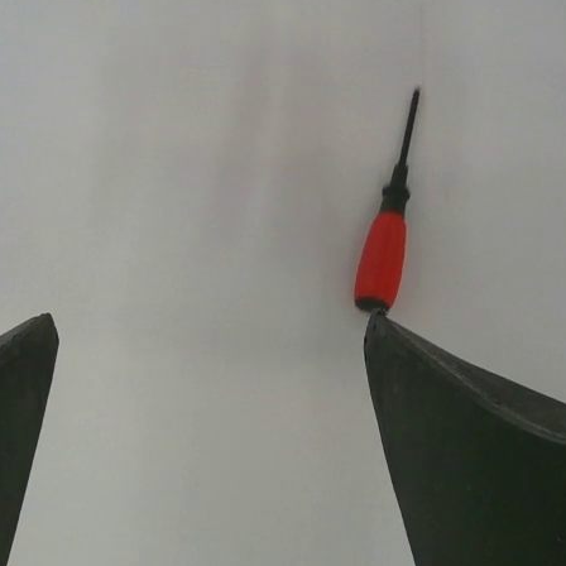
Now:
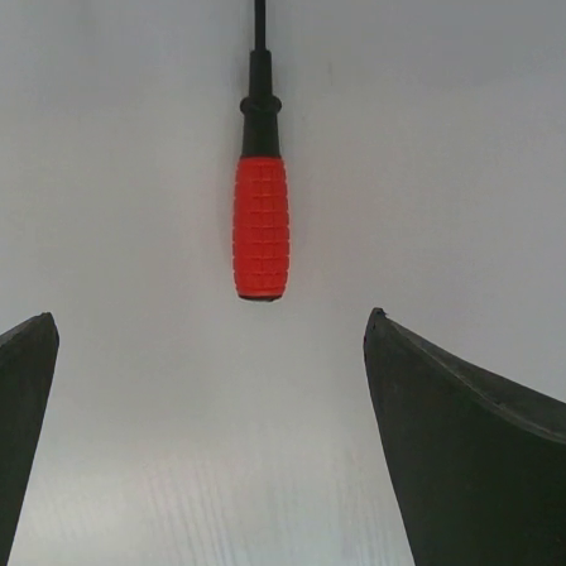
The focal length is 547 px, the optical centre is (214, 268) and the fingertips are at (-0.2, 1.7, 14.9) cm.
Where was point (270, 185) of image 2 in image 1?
[393, 231]
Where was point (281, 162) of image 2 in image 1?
[404, 223]
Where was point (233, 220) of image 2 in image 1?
[361, 256]
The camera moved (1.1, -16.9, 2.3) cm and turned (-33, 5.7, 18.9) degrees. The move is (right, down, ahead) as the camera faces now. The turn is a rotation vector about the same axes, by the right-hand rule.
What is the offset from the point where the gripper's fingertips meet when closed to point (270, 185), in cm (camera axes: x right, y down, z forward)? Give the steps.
In image 1: (393, 231)
Lens distortion: small
With the camera's turn undone = (393, 231) rotated by (33, -5.7, -18.9) degrees = (287, -198)
Parallax in y = -198 − 185 = -383 px
Pixels from centre = -198 − 268 = -466 px
Depth = (focal length × move down − pixels from centre × move ahead) / parallax = (547 × (-16.9) − (-466) × 2.3) / (-383) = (-9244.3 − (-1071.8)) / (-383) = -8172.5 / (-383) = 21.3 cm
Right of the camera = (x − centre x) × depth / focal length = (270 − 214) × 21.3 / 547 = 2.2 cm
Down from the camera = (y − centre y) × depth / focal length = (185 − 268) × 21.3 / 547 = -3.2 cm
Offset = (right, down, depth) − fingertips = (2.2, -3.2, 21.3) − (-0.2, 1.7, 14.9) = (2.4, -4.9, 6.4) cm
Is that point where the fingertips would close? no
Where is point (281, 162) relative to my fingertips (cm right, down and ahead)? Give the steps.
In image 1: (404, 223)
Lens distortion: small
With the camera's turn undone = (404, 223) rotated by (33, -5.7, -18.9) degrees = (298, -215)
Parallax in y = -215 − 162 = -377 px
Pixels from centre = -215 − 268 = -483 px
Depth = (focal length × move down − pixels from centre × move ahead) / parallax = (547 × (-16.9) − (-483) × 2.3) / (-377) = (-9244.3 − (-1110.9)) / (-377) = -8133.4 / (-377) = 21.6 cm
Right of the camera = (x − centre x) × depth / focal length = (281 − 214) × 21.6 / 547 = 2.6 cm
Down from the camera = (y − centre y) × depth / focal length = (162 − 268) × 21.6 / 547 = -4.2 cm
Offset = (right, down, depth) − fingertips = (2.6, -4.2, 21.6) − (-0.2, 1.7, 14.9) = (2.8, -5.9, 6.7) cm
Is that point where the fingertips would close? no
